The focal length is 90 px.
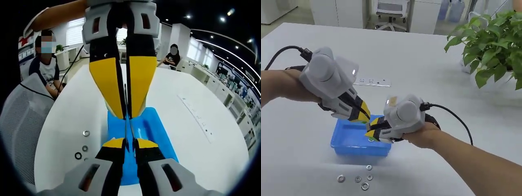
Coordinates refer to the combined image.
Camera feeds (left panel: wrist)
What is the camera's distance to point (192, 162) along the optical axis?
14.6 cm

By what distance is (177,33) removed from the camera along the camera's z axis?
2.704m

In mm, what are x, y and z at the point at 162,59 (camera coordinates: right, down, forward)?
(882, -1130, 2129)

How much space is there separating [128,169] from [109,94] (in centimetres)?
16.7

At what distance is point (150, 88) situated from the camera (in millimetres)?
411

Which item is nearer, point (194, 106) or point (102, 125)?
point (102, 125)

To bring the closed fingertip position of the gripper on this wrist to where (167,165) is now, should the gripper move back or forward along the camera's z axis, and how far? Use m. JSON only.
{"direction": "back", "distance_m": 0.075}

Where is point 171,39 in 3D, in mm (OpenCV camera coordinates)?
(1988, -3018, 3178)

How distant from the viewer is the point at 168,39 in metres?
3.430

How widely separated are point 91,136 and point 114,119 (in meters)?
0.076

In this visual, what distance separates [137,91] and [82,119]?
22.8 cm

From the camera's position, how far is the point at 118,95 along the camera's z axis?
63 millimetres

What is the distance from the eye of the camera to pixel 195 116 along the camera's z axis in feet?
0.954

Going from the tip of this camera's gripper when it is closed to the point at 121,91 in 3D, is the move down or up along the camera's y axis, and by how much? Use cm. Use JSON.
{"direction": "up", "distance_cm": 6.8}

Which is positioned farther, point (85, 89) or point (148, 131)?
point (85, 89)

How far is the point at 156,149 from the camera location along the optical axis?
75 mm

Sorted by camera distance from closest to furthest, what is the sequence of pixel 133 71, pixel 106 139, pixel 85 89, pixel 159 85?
pixel 133 71 → pixel 106 139 → pixel 85 89 → pixel 159 85

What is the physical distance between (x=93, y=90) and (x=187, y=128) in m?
0.396

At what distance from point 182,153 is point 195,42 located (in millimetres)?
5627

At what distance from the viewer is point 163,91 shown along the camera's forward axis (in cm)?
40.9

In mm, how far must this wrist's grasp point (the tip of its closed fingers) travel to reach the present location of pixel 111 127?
96

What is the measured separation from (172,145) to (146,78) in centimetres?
21.8

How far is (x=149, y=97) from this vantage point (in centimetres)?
35.2

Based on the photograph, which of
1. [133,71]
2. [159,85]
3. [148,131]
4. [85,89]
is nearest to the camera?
[133,71]

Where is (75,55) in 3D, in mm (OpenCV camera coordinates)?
(-2598, -2050, 2985)

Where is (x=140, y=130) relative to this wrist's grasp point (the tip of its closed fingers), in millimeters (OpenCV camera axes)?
(20, 21, 97)

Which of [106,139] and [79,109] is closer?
[106,139]
